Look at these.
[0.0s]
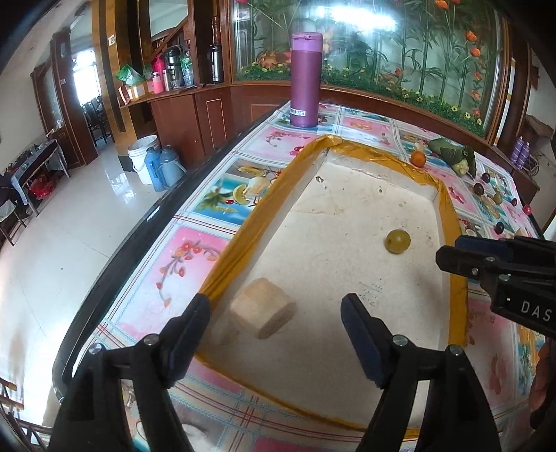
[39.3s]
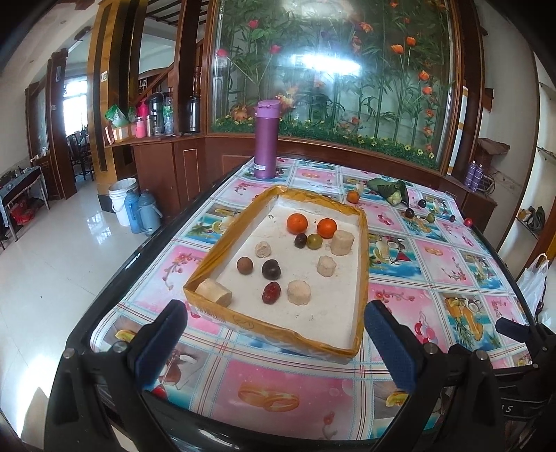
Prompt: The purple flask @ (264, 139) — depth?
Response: About 52.1 centimeters

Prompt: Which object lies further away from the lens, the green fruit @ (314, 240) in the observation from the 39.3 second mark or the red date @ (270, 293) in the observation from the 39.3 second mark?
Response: The green fruit

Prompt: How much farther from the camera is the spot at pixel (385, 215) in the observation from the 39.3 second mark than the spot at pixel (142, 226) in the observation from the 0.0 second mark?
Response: 24.9 centimeters

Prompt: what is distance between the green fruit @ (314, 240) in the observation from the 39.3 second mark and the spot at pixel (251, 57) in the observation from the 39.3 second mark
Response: About 145.8 centimeters

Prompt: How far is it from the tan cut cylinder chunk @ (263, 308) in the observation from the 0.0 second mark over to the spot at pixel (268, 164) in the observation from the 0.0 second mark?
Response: About 22.9 centimeters

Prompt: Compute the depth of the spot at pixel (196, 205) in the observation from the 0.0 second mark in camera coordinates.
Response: About 23.7 centimeters

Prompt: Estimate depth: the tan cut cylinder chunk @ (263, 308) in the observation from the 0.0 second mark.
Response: About 12.8 centimeters

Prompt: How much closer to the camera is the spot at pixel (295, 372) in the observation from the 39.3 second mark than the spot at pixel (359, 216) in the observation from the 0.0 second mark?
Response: 4.9 centimeters

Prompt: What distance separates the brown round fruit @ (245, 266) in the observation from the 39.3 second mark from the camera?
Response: About 27.3 centimeters

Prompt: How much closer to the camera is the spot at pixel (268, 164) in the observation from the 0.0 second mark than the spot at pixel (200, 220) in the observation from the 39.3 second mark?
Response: 8.1 centimeters

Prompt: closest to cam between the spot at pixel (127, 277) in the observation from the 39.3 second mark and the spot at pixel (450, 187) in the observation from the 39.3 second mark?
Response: The spot at pixel (127, 277) in the observation from the 39.3 second mark

